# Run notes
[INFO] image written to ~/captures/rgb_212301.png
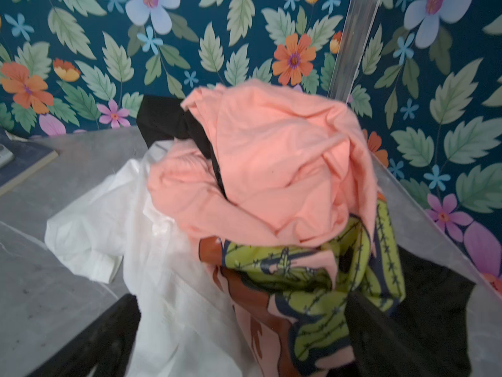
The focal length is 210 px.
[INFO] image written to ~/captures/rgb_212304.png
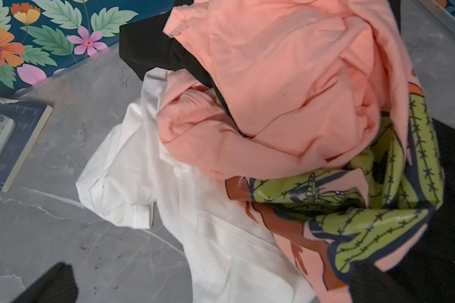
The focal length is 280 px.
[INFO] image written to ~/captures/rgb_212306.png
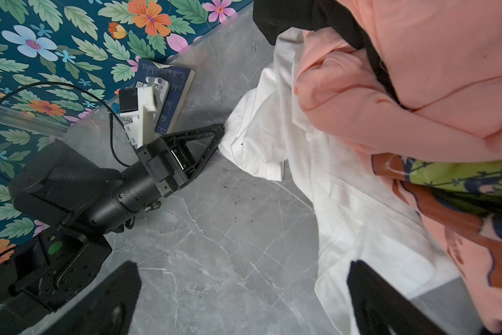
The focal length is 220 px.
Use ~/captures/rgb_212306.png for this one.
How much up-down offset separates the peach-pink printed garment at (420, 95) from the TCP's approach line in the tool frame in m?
up 0.052
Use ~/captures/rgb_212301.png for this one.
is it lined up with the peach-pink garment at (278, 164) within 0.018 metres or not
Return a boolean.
False
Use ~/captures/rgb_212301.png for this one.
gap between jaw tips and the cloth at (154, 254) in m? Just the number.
0.126
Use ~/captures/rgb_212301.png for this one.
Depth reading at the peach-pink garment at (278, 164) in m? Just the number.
0.177
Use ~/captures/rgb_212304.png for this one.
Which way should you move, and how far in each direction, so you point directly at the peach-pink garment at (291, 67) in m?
right 0.063, then up 0.021
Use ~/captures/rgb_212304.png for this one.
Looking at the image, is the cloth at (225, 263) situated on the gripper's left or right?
right
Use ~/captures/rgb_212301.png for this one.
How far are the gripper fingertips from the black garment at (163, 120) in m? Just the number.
0.208
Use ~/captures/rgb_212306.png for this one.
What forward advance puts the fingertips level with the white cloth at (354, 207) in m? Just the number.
0.084
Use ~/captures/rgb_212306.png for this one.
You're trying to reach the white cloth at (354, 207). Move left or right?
right
